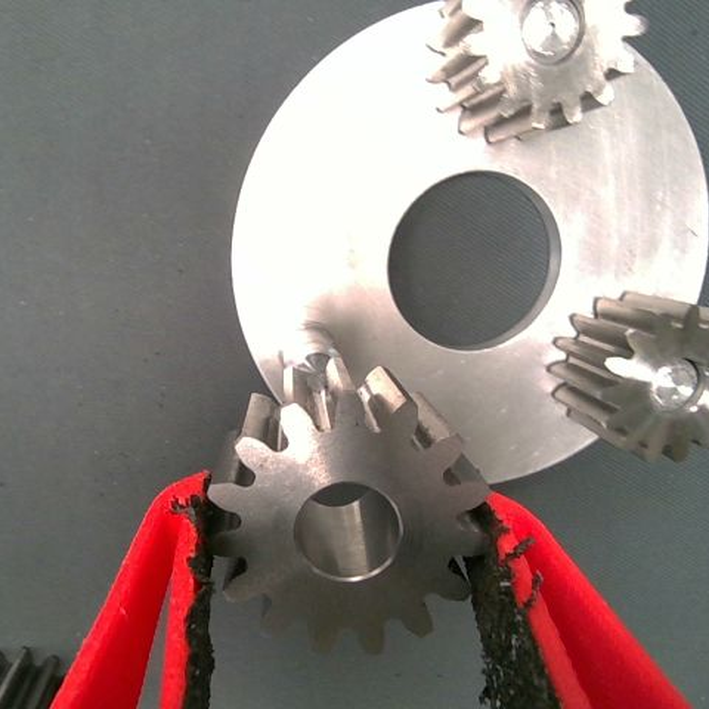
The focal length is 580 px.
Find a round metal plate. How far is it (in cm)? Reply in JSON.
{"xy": [358, 141], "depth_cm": 15.7}
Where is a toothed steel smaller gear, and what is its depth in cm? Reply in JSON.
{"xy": [650, 372], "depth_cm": 14.7}
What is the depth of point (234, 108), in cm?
16.1
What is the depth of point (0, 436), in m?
0.179
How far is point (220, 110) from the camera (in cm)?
16.0
